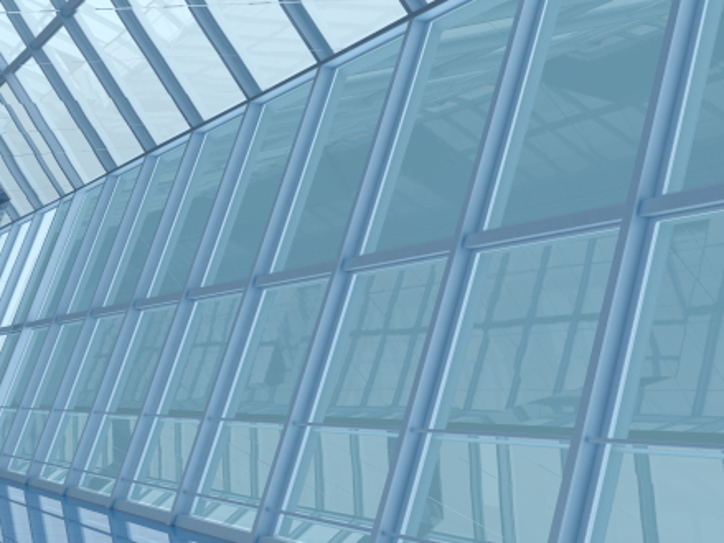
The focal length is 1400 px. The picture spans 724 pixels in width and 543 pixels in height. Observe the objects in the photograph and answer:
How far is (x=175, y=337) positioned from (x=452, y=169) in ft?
81.3

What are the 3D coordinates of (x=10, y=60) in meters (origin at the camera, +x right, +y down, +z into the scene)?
(-3.05, -1.80, 11.85)

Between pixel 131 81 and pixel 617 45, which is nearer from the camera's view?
pixel 131 81

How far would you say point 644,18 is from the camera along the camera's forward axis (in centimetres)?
4673

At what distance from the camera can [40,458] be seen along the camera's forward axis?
61.2ft

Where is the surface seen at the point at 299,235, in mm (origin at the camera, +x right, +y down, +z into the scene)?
(-1537, -924, 34642)

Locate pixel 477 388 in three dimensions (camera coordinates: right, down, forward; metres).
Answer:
(2.89, 2.84, 38.00)

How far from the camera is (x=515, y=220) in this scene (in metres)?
40.7

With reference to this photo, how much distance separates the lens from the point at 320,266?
12.3 metres

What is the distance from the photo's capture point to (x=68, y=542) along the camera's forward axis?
1062 cm

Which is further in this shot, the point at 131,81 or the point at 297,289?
the point at 297,289

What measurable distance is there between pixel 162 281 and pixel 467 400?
29.4 ft

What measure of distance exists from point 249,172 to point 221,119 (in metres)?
18.4

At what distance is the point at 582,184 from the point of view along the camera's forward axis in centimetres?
4314

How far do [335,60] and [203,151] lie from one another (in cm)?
2259

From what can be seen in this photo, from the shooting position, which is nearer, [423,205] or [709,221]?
[423,205]

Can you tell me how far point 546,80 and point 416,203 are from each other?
8.03 meters

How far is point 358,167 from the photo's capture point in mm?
37023

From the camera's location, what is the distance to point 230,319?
32.3m

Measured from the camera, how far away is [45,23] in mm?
10654

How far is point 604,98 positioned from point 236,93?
30.9 metres

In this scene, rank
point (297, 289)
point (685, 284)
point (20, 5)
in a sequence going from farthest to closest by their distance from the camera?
point (685, 284)
point (297, 289)
point (20, 5)

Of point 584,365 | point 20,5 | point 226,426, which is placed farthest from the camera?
point 584,365
